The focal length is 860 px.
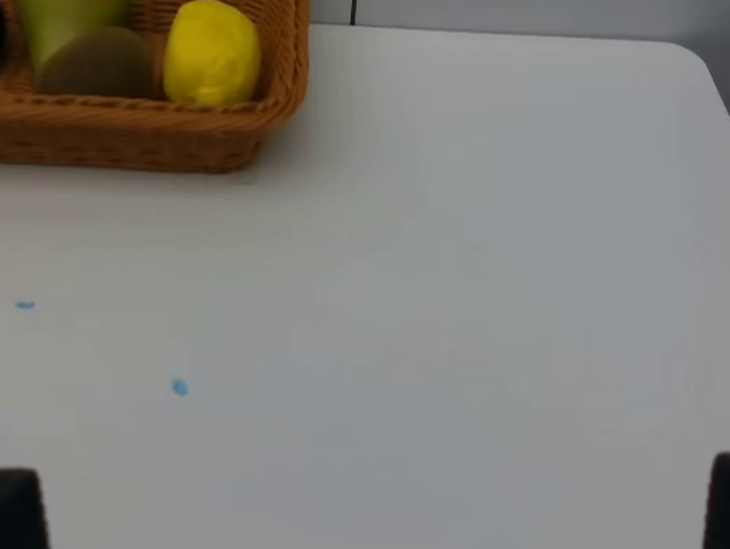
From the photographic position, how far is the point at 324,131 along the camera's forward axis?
58.9cm

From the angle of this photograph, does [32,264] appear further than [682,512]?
Yes

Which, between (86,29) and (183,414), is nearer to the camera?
(183,414)

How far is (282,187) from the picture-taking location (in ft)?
1.795

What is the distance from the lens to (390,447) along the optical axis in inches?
16.75

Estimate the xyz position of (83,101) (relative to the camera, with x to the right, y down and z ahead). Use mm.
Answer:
(-154, -95, 475)

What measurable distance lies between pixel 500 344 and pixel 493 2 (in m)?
0.308

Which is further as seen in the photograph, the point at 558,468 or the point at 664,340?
the point at 664,340

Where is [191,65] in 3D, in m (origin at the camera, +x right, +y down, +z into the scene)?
(-0.103, -0.124, 0.514)

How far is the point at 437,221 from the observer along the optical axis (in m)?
0.538

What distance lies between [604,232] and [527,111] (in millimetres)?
125

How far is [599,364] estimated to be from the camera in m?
0.473

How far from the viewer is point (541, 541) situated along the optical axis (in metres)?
0.400

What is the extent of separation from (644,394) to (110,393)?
0.278m

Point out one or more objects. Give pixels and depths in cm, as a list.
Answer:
- tan basket [108,135]: 50.1 cm

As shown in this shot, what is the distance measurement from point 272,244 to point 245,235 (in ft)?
0.058

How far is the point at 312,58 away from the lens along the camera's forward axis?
646 millimetres

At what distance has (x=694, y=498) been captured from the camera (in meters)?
0.423
